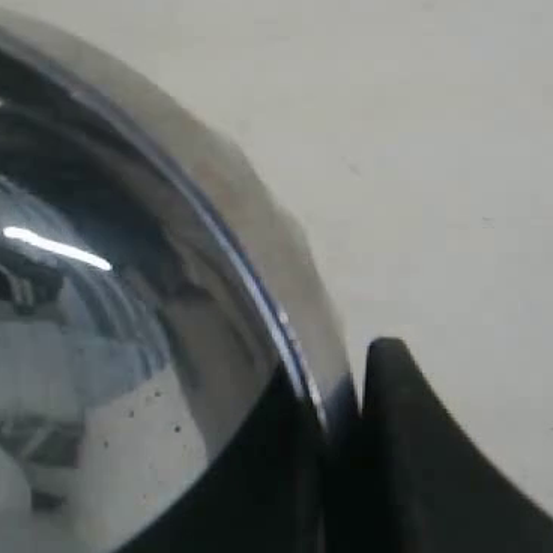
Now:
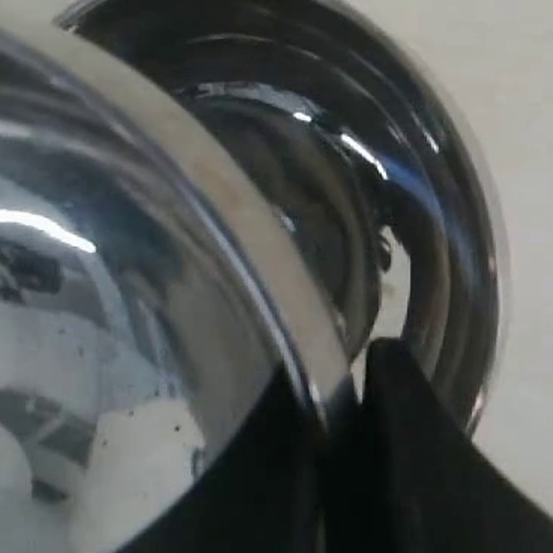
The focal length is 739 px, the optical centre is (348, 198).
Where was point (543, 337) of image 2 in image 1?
hidden
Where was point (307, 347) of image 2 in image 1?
moved
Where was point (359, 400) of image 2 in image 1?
on the gripper
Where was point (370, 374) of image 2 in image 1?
on the gripper
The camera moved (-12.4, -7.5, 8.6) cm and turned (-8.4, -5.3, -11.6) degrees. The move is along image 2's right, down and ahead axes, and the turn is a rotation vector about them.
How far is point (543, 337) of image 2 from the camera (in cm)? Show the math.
Same point in image 1: hidden, so can't triangulate
Depth ≈ 20.5 cm
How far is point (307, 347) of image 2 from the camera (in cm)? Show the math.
Same point in image 1: it moved, so can't triangulate
Depth ≈ 10.0 cm
